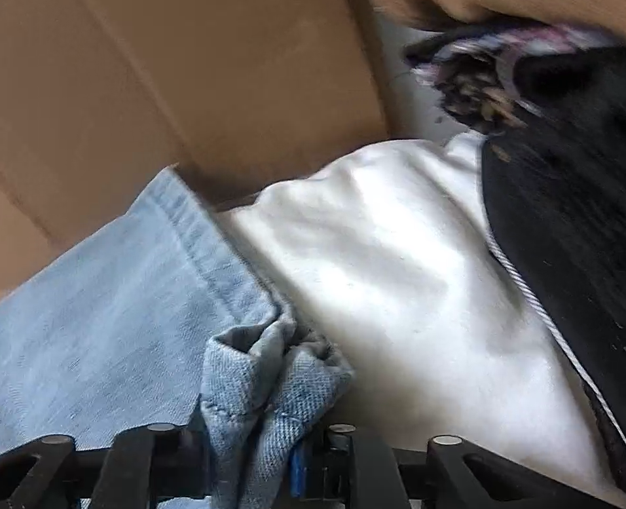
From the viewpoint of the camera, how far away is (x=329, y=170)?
235mm

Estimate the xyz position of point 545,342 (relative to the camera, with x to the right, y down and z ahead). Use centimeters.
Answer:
(7.2, 2.5, 13.5)

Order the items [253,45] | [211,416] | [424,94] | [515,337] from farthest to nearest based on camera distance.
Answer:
[424,94] > [253,45] > [515,337] > [211,416]

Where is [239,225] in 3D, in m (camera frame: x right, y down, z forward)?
(-0.034, -0.014, 0.226)

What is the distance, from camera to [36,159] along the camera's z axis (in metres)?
0.244

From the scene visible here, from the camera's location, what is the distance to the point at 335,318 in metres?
0.170

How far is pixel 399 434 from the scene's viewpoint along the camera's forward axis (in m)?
0.133

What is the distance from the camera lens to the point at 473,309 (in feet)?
0.500

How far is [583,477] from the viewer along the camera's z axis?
10.3cm

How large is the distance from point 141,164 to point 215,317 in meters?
0.123

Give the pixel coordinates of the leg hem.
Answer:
(268, 373)

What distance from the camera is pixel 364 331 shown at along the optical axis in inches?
6.39

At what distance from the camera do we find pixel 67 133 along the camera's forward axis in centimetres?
23.6

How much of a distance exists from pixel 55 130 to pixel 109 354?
131 mm

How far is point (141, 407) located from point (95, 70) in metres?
0.164

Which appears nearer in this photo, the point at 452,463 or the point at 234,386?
the point at 452,463

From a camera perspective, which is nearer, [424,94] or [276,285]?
[276,285]

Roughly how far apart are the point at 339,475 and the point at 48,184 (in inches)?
9.83
